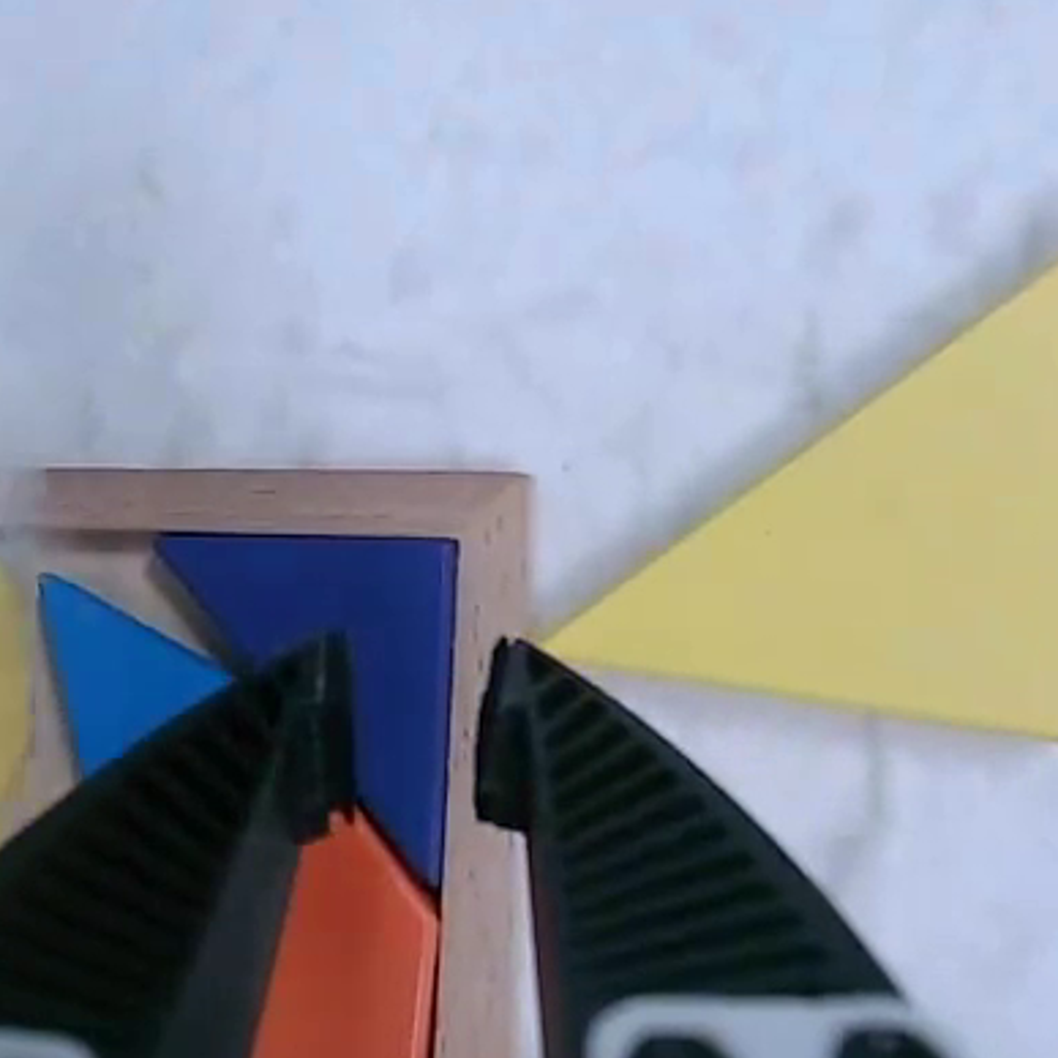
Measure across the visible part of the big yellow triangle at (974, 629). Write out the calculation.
True size ≈ 4.9 cm
Opposite edges: (829, 428), (1055, 740)
Apparent size = √((1055 − 829)² + (740 − 428)²) = 385 px
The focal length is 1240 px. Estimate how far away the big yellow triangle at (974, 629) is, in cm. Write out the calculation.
Depth = focal length × true size ÷ apparent size = 1240 × 4.9 ÷ 385 = 15.8 cm
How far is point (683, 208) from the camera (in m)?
0.188
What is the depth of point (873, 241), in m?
0.180
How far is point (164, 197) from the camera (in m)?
0.214
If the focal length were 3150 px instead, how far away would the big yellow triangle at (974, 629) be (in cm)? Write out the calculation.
Depth = focal length × true size ÷ apparent size = 3150 × 4.9 ÷ 385 = 40.1 cm
